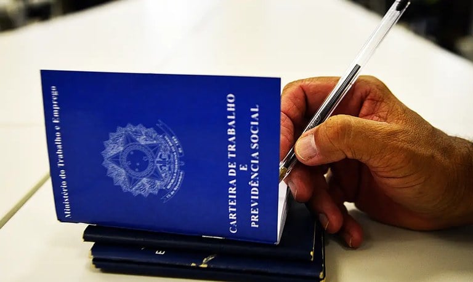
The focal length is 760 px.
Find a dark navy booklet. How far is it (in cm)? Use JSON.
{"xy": [167, 152], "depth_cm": 42.9}
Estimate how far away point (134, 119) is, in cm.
42.8
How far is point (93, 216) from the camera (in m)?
0.46
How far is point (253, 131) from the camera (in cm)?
41.3
